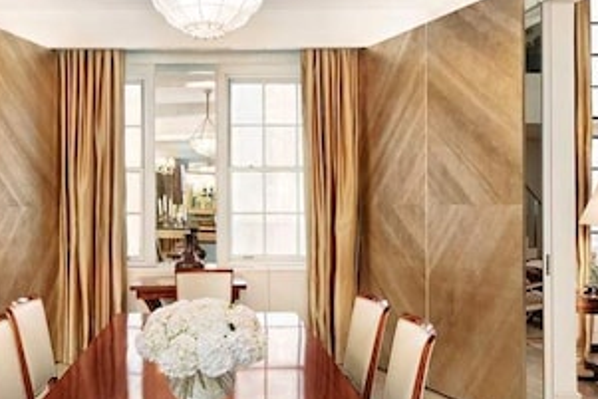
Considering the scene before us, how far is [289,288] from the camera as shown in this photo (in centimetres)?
533

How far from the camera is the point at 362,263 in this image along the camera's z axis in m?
5.31

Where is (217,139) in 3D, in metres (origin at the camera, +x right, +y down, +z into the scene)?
(-0.77, -0.54, 5.34)

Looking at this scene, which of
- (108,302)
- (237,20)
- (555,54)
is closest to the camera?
(237,20)

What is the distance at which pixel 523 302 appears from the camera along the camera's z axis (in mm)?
3689

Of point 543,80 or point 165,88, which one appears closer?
point 543,80

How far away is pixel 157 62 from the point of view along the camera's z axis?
5.21 metres

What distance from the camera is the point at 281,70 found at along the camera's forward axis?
212 inches

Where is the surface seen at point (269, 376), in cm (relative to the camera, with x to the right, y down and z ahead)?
(-12, 67, 223)

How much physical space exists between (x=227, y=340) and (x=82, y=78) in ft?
12.8

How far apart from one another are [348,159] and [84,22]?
2.53 m

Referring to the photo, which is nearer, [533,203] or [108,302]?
[533,203]

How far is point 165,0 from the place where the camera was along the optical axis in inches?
94.7

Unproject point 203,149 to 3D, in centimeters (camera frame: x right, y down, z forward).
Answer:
(-90, -45, 535)

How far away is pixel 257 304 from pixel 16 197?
2.28 metres

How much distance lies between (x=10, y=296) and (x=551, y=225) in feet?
11.9

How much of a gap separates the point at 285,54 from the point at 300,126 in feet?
2.14

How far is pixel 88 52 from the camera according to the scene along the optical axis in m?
4.92

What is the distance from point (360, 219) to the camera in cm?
531

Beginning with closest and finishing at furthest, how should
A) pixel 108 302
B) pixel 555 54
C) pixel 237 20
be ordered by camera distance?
pixel 237 20, pixel 555 54, pixel 108 302

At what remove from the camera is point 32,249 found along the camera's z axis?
4403 millimetres

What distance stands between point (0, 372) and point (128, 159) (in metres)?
3.40

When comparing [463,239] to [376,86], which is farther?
[376,86]
